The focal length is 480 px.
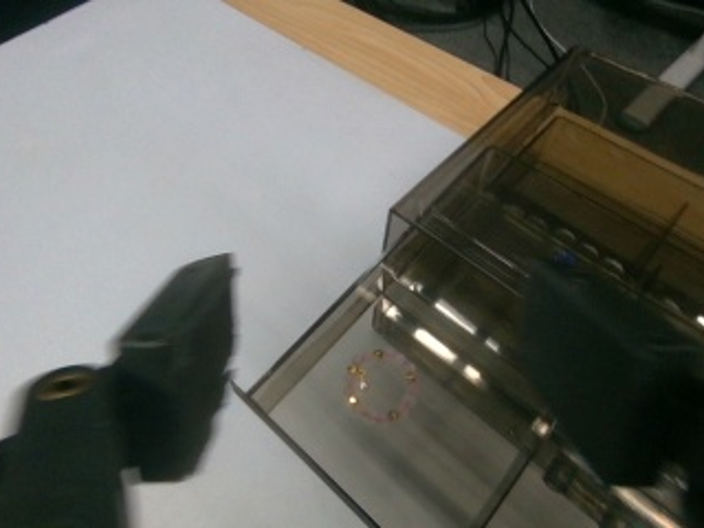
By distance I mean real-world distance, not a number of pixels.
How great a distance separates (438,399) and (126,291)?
0.597ft

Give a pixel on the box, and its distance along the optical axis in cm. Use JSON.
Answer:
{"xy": [524, 221], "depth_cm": 27.3}

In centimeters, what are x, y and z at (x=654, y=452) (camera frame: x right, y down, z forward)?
(4.4, 2.8, 7.2)

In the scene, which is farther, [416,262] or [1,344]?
[1,344]

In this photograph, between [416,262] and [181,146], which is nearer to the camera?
[416,262]

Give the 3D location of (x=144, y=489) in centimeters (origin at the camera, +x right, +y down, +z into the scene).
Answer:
(-9.6, 10.4, 21.4)

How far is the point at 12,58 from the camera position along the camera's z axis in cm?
38.2

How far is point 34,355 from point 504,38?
152.3 centimetres

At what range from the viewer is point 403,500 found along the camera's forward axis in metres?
0.214

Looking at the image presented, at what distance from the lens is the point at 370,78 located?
0.400 m

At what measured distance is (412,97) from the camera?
388mm

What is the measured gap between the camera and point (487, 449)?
0.743ft

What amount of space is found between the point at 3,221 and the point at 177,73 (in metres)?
0.168

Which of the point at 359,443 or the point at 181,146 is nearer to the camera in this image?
the point at 359,443

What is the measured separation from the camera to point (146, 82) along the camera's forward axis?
36.5 centimetres

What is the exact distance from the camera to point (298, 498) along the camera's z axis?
21.4 centimetres

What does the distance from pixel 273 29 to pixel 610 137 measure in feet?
1.053

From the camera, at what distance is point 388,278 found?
18.2 cm
